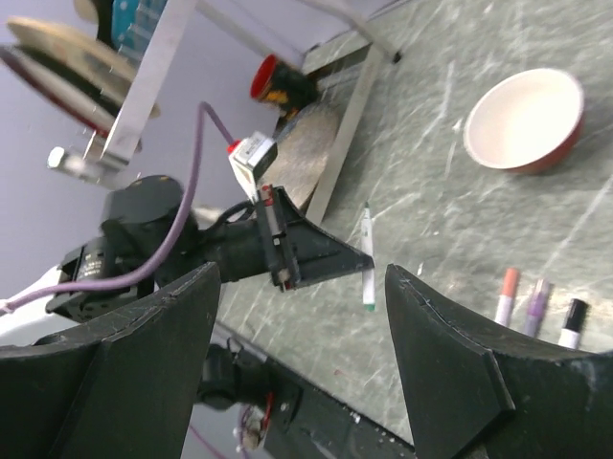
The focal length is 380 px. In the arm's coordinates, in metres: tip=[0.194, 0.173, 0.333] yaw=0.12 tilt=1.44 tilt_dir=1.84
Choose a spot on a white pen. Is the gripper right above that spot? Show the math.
White pen: pixel (367, 248)
Where the gripper would land: (577, 364)
Offset right in the image: about -0.125 m
Offset up in the image: about 0.118 m
Image right, in the arm's axes = (cos(yaw), sin(yaw)) = (cos(0.12), sin(0.12)) = (0.993, 0.120)
Image up, in the arm's axes = (-sin(yaw), cos(yaw)) = (-0.120, 0.993)
Move = offset right * image right + offset up * image up = -0.125 * (0.993, 0.120) + 0.118 * (-0.120, 0.993) = (-0.138, 0.102) m
Target = tip + move = (0.194, 0.173) + (-0.138, 0.102) = (0.056, 0.275) m
Length of the move = sqrt((-0.138)^2 + 0.102^2) = 0.172 m
Lined up (within 0.02 m)? 0.172 >= 0.02, so no
